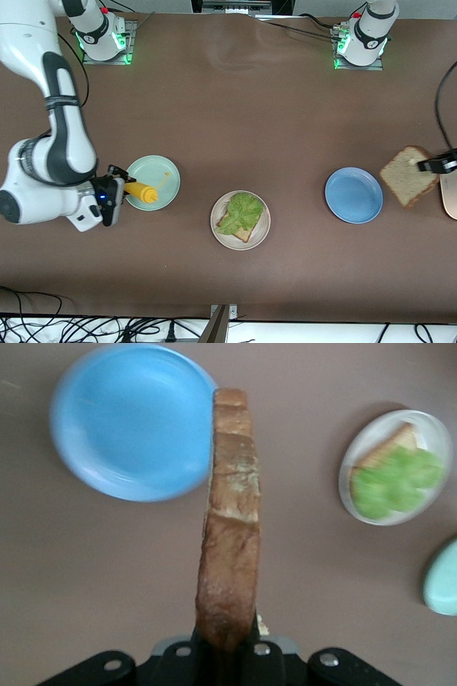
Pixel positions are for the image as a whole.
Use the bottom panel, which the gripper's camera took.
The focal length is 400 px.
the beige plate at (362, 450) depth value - 62.9 cm
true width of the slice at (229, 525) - 1.8 cm
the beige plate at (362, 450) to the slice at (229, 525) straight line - 53.1 cm
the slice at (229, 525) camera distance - 13.1 cm
